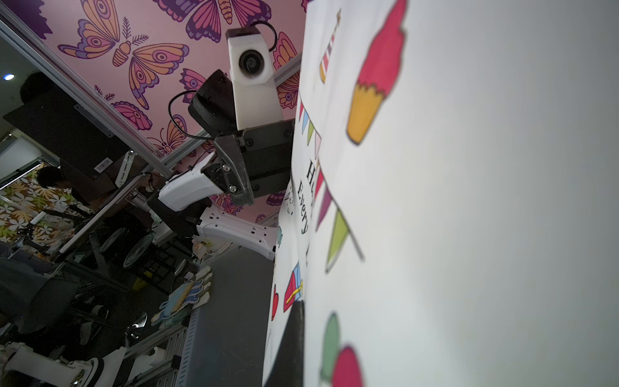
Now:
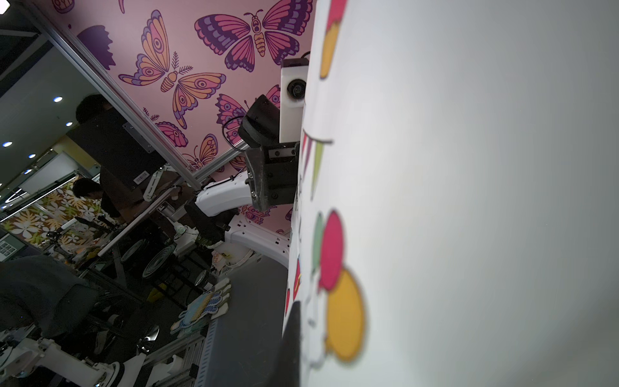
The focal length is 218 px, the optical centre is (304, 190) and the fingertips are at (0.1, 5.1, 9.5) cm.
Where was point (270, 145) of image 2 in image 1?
[234, 131]
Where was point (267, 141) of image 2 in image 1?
[225, 126]
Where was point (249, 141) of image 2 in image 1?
[204, 125]
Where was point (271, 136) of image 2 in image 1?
[229, 120]
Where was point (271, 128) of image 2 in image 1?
[229, 111]
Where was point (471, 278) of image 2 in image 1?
out of view
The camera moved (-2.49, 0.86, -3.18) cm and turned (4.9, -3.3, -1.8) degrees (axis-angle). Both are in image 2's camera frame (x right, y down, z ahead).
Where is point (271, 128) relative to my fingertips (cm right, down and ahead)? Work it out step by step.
Same point in image 1: (229, 111)
Lens distortion: small
Without the rotation = (229, 111) rotated by (-4.9, 3.3, 1.8) degrees = (247, 131)
Disparity in x = 247 - 271 = -24 px
Pixels from centre = 247 - 304 = -57 px
Depth = (focal length * move right - pixels from centre * move ahead) / disparity = (218 * (-2.49) - (-57) * (-3.18)) / (-24) = (-542.82 - 181.26) / (-24) = -724.08 / (-24) = 30.2 cm
Right of the camera: about -4.6 cm
Down from the camera: about -7.9 cm
From the fingertips = (right, down, depth) - fingertips = (-4.6, -7.9, 30.2) - (0.1, 5.1, 9.5) = (-4.7, -13.0, 20.7) cm
Is that point where the fingertips would close? no
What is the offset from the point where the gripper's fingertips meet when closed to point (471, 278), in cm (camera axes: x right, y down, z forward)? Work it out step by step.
Same point in image 1: out of view, so can't triangulate
Depth by eye: about 4.5 cm
Right of the camera = (x - centre x) * depth / focal length = (471 - 304) * 4.5 / 218 = 3.4 cm
Down from the camera = (y - centre y) * depth / focal length = (278 - 190) * 4.5 / 218 = 1.8 cm
From the fingertips = (right, down, depth) - fingertips = (3.4, 1.8, 4.5) - (0.1, 5.1, 9.5) = (3.3, -3.3, -5.0) cm
Is that point where the fingertips would close? no
